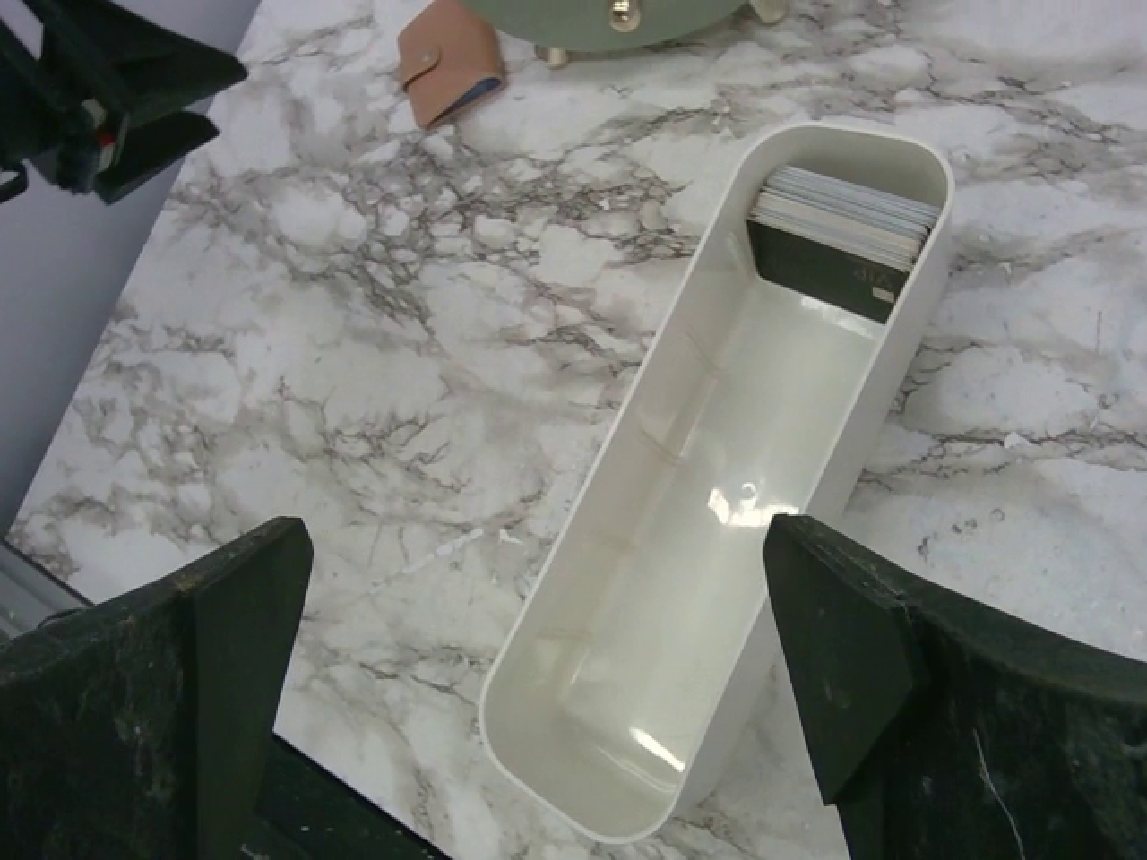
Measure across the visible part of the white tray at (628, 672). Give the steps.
True span ≈ 33.9 cm
Edges: (561, 812), (893, 135)
Span in pixels = √((893 − 561)² + (812 − 135)²) = 754 px
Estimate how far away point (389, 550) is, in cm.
50.4
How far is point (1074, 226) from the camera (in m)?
0.382
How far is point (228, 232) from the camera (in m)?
0.668
